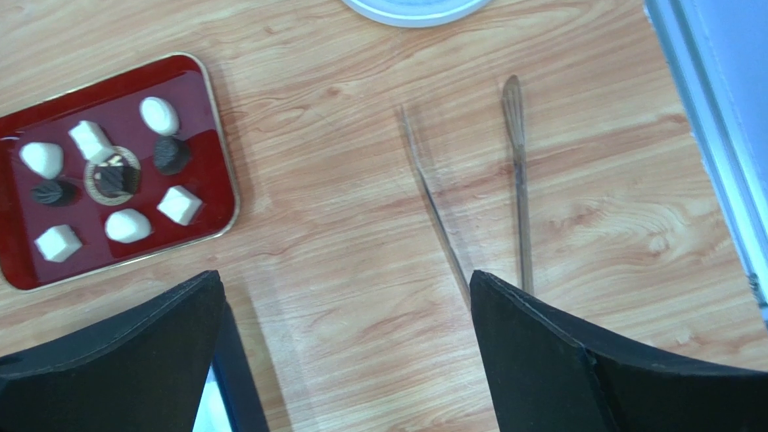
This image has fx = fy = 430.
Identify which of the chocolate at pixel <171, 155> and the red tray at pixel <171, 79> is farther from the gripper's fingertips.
the red tray

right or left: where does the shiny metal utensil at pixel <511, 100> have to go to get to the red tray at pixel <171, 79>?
left

